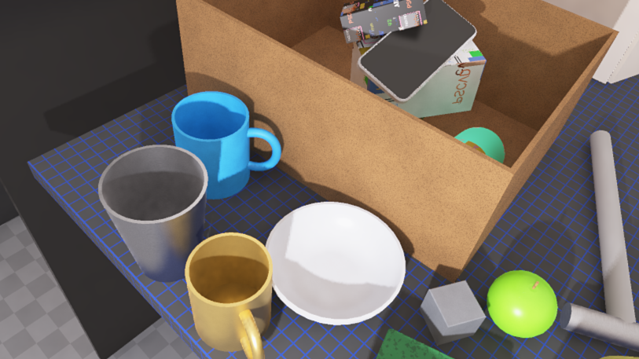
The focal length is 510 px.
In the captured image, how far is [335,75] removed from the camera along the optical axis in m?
0.48

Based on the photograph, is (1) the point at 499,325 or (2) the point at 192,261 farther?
(1) the point at 499,325

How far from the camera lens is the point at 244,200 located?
1.923ft

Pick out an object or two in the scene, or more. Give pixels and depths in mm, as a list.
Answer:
- mug [231, 281]: 508 mm
- box [383, 13]: 557 mm
- bowl [336, 262]: 537 mm

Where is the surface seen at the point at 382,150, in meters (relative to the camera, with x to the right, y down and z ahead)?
(0.060, -0.028, 0.492)

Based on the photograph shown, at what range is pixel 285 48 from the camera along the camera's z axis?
0.50 m

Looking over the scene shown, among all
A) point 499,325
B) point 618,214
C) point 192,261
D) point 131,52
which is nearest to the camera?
point 192,261

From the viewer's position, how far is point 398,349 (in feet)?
1.47

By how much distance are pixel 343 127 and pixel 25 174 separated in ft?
1.86

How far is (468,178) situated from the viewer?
44.4 centimetres

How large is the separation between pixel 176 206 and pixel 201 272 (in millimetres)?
89

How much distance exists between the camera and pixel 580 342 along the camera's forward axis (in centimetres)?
50.5

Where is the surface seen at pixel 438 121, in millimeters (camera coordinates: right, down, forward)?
(165, -80, 707)

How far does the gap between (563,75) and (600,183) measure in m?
0.14

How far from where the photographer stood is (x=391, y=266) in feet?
1.71

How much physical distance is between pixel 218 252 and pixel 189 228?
3.6cm

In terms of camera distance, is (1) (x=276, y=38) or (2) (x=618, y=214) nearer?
(2) (x=618, y=214)

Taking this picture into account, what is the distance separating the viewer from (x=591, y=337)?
19.73 inches
